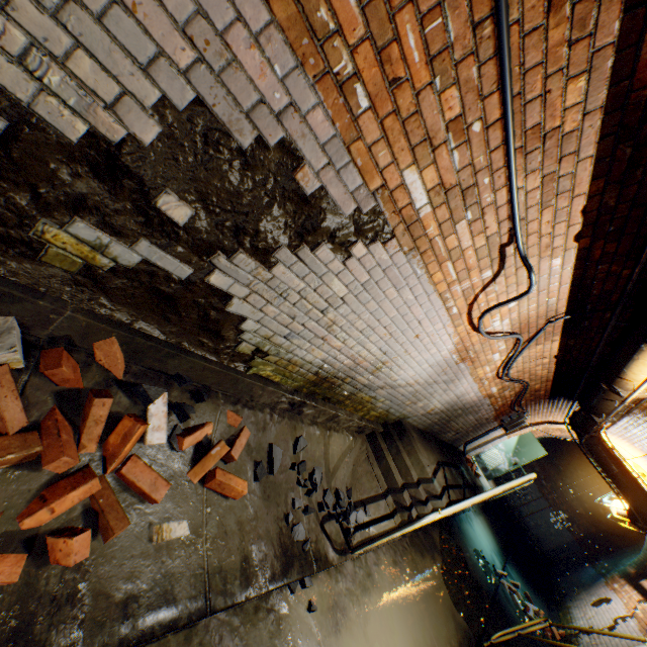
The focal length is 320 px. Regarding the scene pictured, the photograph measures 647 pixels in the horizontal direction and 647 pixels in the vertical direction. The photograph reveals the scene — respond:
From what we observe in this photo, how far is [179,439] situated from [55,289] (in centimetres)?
117

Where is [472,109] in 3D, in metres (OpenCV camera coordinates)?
(0.73, -1.04, 1.57)

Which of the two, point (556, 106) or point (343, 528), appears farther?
point (343, 528)

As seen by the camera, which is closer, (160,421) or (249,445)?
(160,421)

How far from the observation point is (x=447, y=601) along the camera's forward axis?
17.3 ft

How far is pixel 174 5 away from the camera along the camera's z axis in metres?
1.03

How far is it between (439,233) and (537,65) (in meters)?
0.94

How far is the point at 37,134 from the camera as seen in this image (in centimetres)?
116

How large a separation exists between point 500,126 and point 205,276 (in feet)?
5.82

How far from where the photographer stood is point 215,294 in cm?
200

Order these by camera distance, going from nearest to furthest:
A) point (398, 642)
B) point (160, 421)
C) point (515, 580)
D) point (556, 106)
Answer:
point (556, 106), point (160, 421), point (398, 642), point (515, 580)

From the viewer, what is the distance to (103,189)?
1359mm

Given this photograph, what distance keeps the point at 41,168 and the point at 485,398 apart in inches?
263

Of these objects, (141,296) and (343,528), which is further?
(343,528)

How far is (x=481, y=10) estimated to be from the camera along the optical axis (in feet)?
4.15

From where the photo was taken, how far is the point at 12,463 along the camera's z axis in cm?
147

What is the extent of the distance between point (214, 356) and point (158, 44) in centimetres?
182

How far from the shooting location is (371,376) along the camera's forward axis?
145 inches

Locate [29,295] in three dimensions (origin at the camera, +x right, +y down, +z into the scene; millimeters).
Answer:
(-1374, -130, 1514)

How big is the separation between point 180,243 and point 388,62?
1.24 m

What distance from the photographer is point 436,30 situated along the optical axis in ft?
4.21

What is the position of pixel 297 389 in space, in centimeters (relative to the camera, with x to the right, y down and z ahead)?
(-27, 68, 334)

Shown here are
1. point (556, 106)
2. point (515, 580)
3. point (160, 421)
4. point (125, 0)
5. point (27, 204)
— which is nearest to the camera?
point (125, 0)
